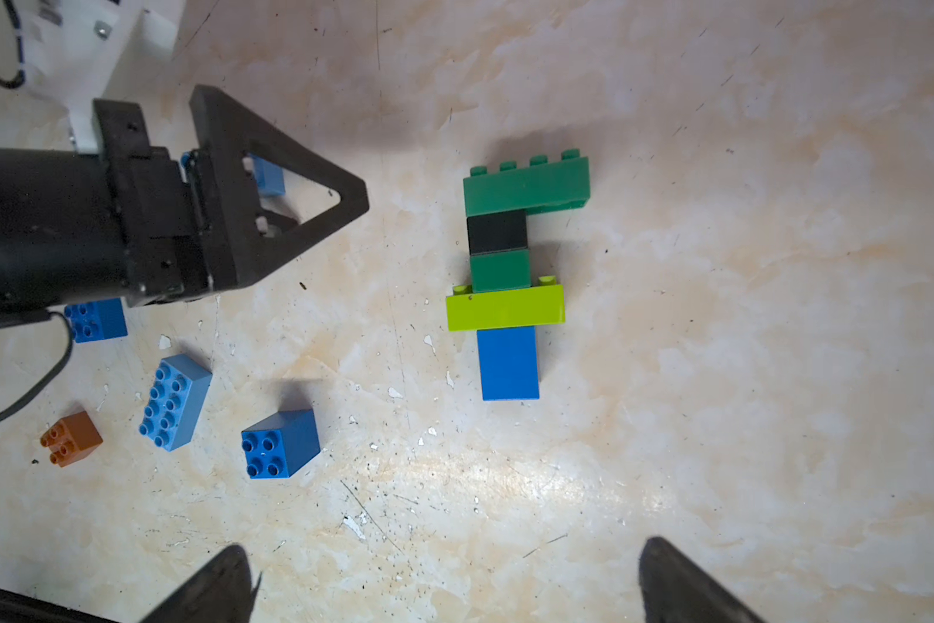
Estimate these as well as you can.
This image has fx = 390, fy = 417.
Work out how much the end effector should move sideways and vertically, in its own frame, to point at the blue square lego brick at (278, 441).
Move the gripper 109 millimeters to the left and 82 millimeters down.
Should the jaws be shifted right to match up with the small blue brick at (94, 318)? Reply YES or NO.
NO
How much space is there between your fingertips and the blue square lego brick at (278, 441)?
The gap is 195 millimeters.
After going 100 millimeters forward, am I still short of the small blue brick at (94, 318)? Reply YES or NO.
YES
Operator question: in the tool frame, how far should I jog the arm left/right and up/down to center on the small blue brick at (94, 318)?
The sideways and vertical offset from the gripper's axis to the small blue brick at (94, 318) is 276 millimeters to the left and 37 millimeters down.
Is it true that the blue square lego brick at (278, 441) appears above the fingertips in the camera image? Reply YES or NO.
YES.
